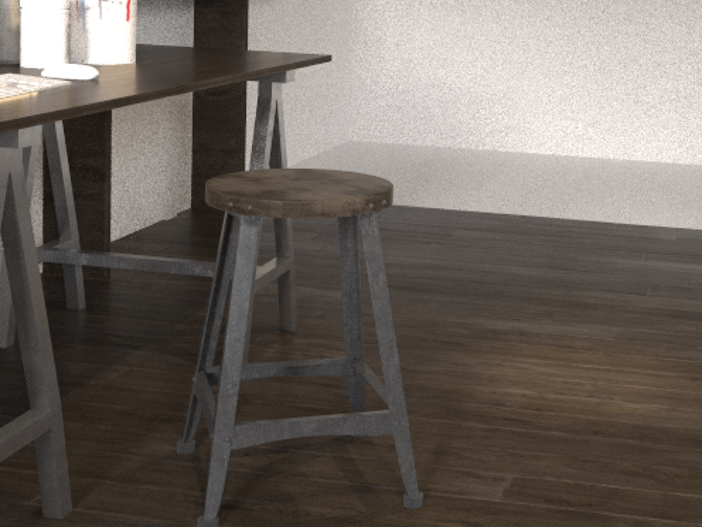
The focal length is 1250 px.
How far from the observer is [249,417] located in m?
2.55

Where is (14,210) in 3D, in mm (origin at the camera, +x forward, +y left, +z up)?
(1876, 480, 80)

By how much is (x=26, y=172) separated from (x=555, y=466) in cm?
141

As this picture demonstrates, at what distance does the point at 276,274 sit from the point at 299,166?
2558mm

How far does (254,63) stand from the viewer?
9.10 ft

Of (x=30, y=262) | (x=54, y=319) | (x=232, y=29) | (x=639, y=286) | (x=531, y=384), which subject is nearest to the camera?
(x=30, y=262)

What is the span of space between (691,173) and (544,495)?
11.9ft

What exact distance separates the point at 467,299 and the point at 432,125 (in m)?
2.83

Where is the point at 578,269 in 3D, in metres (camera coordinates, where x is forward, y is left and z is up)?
(3.74, -0.68, -0.02)

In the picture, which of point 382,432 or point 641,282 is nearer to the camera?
point 382,432

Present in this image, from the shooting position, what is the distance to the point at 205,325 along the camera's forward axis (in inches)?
90.1

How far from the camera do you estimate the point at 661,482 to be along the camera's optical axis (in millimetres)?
2237

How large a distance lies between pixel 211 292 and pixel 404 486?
1.56ft

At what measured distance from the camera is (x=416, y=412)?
257cm

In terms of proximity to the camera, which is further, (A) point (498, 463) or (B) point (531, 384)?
(B) point (531, 384)

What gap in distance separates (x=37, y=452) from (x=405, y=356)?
105cm

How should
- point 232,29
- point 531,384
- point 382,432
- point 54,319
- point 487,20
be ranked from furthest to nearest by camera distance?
1. point 487,20
2. point 232,29
3. point 54,319
4. point 531,384
5. point 382,432

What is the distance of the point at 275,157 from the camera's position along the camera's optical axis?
2909mm

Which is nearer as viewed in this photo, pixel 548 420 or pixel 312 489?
pixel 312 489

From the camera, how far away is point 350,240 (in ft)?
7.60

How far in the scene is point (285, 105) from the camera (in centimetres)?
534

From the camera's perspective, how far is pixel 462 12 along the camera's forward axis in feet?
19.5

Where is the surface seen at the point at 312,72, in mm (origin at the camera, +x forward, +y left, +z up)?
(5628, 177, 853)
